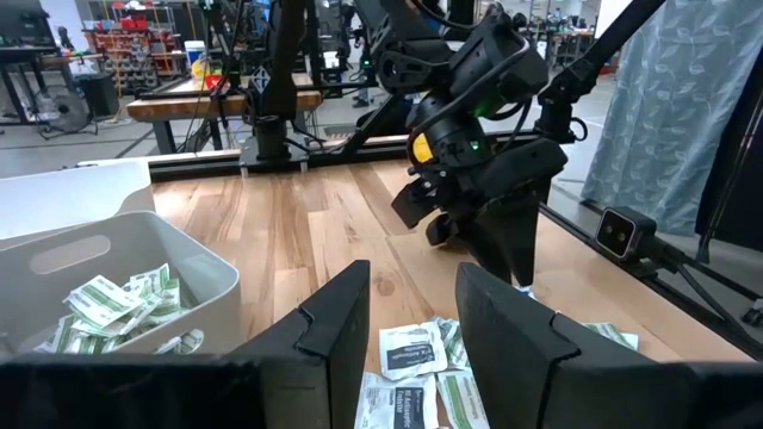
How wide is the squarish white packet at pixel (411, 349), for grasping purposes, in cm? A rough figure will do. 5 centimeters
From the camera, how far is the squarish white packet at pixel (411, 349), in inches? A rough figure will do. 12 inches
